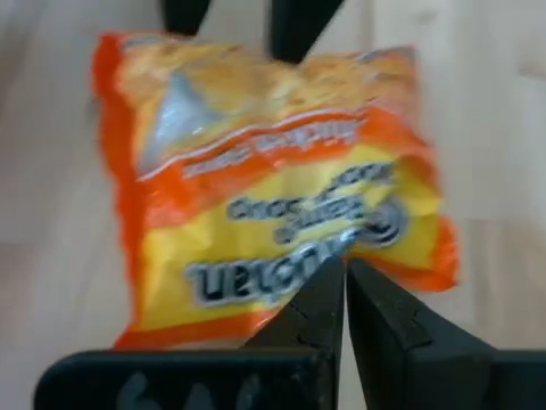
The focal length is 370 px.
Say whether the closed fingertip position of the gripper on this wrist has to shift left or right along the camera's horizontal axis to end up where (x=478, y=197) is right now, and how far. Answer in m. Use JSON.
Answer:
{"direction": "right", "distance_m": 0.077}

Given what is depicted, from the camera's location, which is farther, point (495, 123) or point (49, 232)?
point (495, 123)

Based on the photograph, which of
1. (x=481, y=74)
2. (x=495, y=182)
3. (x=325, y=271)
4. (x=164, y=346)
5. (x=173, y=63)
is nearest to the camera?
(x=325, y=271)

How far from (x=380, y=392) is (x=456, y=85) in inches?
6.89

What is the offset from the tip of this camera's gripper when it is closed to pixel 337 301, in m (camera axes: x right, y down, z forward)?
(-0.008, 0.000, -0.033)

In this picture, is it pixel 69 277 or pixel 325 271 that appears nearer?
pixel 325 271

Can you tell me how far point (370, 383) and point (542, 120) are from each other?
0.616ft

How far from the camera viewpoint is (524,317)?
0.149 m

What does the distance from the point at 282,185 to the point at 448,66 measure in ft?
0.445

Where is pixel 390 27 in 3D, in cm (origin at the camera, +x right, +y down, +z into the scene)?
(6.6, -9.9, 20.1)

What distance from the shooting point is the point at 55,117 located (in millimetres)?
164

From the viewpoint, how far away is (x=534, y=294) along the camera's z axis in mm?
153

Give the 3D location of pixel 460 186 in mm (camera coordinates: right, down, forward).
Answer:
(90, -9, 168)

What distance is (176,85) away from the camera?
13.1cm

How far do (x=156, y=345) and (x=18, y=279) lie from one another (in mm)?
64

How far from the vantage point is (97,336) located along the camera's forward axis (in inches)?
5.36

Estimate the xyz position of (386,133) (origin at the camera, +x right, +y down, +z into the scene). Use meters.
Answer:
(0.041, -0.026, 0.131)

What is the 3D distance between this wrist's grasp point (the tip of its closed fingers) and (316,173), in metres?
0.037

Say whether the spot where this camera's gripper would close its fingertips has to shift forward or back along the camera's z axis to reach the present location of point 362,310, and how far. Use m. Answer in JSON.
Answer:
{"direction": "back", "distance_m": 0.026}

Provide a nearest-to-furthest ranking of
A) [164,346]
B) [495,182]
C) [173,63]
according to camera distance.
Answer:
1. [164,346]
2. [173,63]
3. [495,182]

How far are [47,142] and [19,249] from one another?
45 millimetres

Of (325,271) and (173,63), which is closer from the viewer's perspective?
(325,271)

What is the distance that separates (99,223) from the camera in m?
0.150

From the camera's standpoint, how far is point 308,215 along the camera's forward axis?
0.405 feet

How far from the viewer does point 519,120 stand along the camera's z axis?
186mm

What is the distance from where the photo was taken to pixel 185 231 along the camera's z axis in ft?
0.384
